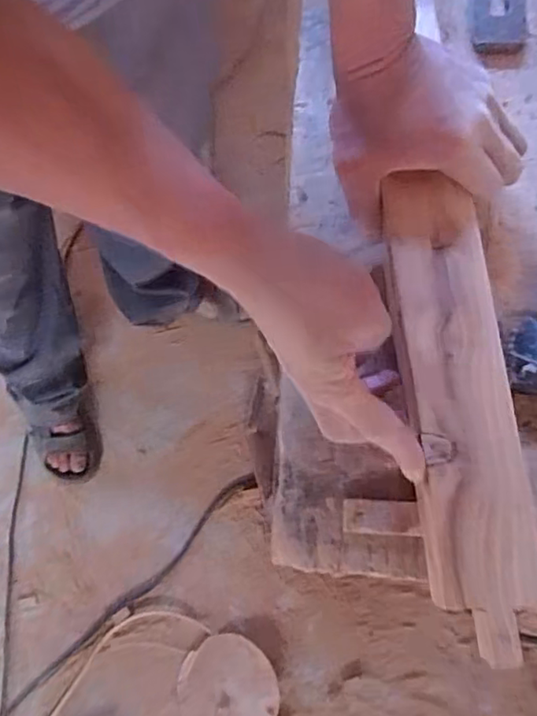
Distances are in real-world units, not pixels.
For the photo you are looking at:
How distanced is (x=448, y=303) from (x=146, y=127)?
21.2cm

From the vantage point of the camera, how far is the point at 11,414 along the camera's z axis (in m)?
1.153

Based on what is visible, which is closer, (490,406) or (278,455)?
(490,406)

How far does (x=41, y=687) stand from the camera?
3.306 ft

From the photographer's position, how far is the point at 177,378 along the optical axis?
113.7cm

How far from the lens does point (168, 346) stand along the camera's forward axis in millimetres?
1144

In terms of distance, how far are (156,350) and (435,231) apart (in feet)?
2.657

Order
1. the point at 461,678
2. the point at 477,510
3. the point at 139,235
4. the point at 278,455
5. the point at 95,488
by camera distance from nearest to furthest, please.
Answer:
the point at 139,235 → the point at 477,510 → the point at 278,455 → the point at 461,678 → the point at 95,488

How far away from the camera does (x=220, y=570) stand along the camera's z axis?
1.058 metres

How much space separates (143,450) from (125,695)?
406mm

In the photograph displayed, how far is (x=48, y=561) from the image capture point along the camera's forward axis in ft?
3.518

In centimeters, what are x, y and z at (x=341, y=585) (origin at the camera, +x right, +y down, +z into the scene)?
(12.4, 38.7, 105.0)

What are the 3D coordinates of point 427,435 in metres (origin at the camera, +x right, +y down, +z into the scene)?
(0.095, 0.046, 0.370)

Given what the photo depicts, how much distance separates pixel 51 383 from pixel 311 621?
1.934 feet

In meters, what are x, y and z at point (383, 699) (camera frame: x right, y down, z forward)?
(0.184, 0.545, 0.989)

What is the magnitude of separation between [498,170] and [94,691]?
3.363 feet

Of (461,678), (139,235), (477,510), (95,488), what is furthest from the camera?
(95,488)

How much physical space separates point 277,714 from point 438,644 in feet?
0.920

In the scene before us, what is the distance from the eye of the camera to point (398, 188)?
40.7 cm

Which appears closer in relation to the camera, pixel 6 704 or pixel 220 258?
pixel 220 258

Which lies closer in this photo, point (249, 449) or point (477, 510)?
point (477, 510)

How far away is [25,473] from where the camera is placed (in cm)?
111.7

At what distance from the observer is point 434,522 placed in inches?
14.15
